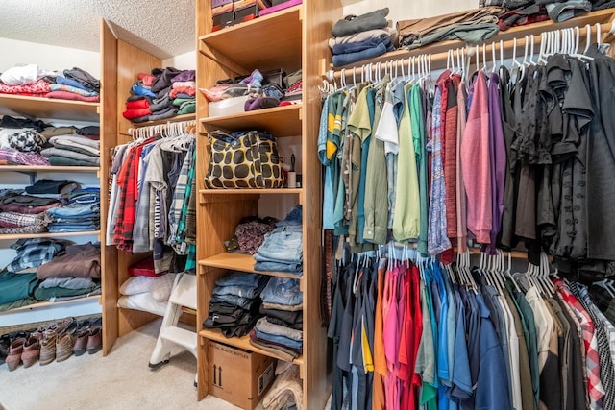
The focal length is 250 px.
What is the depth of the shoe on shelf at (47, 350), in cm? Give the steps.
Edge pixels: (49, 330), (46, 364)
Physical size ≈ 22.8 cm
Size in the image = √((49 − 46)² + (364 − 330)²) = 34 px
Depth = focal length × physical size ÷ size in the image = 250 × 22.8 ÷ 34 = 167.6 cm
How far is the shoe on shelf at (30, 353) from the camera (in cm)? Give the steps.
Edge pixels: (31, 336), (28, 367)
Physical size ≈ 20.7 cm
Size in the image = √((31 − 28)² + (367 − 336)²) = 31 px
Depth = focal length × physical size ÷ size in the image = 250 × 20.7 ÷ 31 = 166.9 cm
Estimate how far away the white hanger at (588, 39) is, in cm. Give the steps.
Edge pixels: (587, 24), (585, 53)
Physical size ≈ 10.6 cm
Size in the image = √((587 − 585)² + (53 − 24)²) = 29 px
Depth = focal length × physical size ÷ size in the image = 250 × 10.6 ÷ 29 = 91.4 cm
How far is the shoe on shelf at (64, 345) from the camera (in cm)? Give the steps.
Edge pixels: (64, 332), (64, 360)
Physical size ≈ 18.9 cm
Size in the image = 360 − 332 = 28 px
Depth = focal length × physical size ÷ size in the image = 250 × 18.9 ÷ 28 = 168.8 cm
